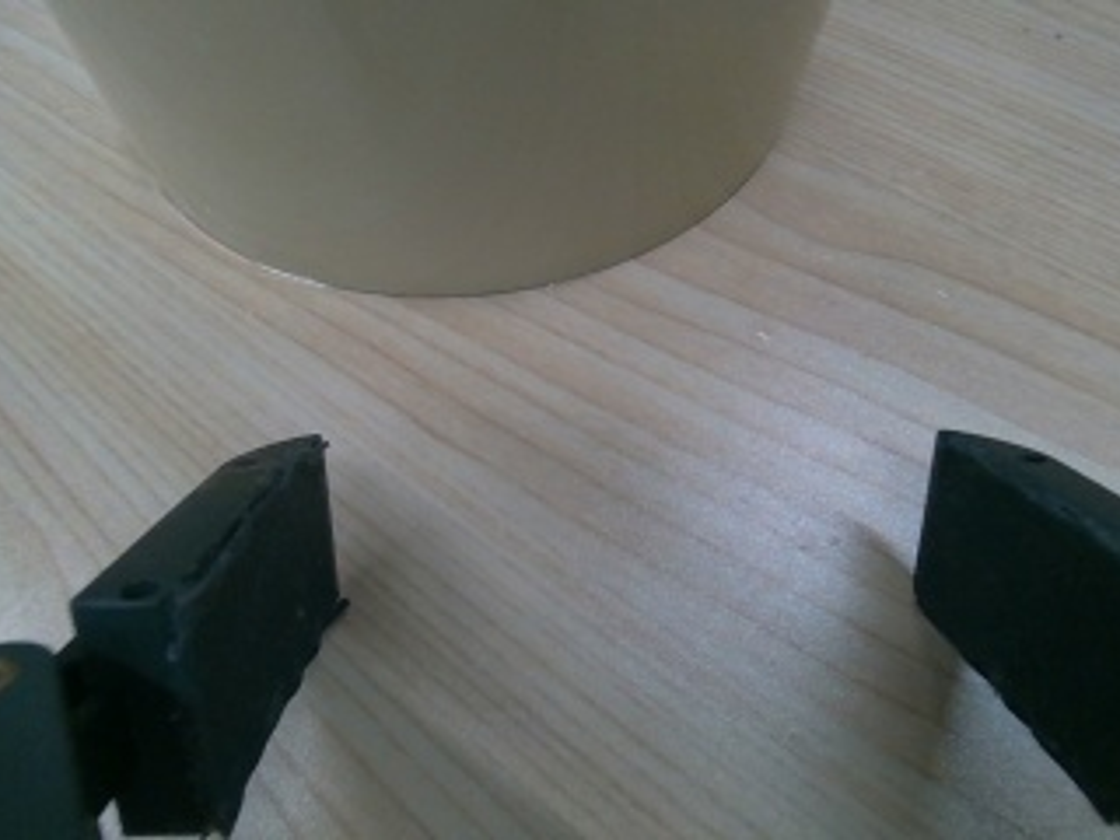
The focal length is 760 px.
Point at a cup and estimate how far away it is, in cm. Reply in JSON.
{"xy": [418, 148], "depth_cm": 10.1}
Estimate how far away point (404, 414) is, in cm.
11.5
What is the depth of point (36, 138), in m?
0.145
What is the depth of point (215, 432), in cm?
11.4
